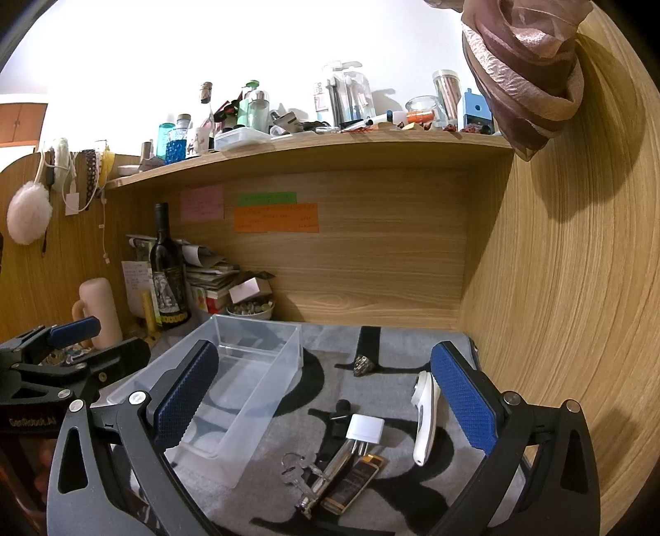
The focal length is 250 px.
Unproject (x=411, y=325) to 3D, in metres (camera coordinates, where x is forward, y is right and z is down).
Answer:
(0.539, 0.195, 0.115)

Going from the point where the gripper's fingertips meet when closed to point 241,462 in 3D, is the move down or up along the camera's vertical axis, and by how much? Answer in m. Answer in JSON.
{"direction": "down", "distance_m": 0.154}

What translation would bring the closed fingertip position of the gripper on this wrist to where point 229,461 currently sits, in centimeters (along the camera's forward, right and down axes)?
(4.2, -8.5, 13.1)

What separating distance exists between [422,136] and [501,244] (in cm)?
19.0

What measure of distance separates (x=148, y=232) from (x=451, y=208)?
0.747 m

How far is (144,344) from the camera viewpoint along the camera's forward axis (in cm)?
11.7

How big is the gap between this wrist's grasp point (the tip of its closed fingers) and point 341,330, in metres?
0.390

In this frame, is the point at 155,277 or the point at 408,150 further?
the point at 155,277

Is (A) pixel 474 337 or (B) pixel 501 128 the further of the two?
(A) pixel 474 337

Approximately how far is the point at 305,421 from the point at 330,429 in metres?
0.035

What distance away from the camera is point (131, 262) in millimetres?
483

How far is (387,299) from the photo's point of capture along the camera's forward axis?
54.0cm

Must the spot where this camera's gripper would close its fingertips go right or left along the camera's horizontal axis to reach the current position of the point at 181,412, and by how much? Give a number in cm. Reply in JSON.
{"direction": "left", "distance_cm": 5.0}

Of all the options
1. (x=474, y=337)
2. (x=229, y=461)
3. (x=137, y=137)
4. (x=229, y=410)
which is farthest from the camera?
(x=137, y=137)

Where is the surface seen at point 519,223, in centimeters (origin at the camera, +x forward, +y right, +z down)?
(24.5, 24.5, -6.3)

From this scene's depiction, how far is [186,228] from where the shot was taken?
24.28 inches

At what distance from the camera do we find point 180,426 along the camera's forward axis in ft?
0.215

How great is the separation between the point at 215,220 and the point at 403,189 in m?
0.450

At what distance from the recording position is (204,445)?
0.734 feet

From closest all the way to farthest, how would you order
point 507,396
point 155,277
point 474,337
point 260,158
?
point 507,396
point 260,158
point 474,337
point 155,277

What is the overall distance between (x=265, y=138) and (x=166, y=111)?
0.575 m

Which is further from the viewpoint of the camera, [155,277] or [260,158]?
[155,277]

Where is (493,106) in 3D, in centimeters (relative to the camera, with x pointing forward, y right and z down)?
(12.8, 12.8, -12.7)

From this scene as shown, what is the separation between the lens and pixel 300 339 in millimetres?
395

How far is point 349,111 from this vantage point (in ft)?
1.399

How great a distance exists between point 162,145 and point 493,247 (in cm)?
69.2

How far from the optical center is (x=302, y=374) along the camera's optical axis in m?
0.380
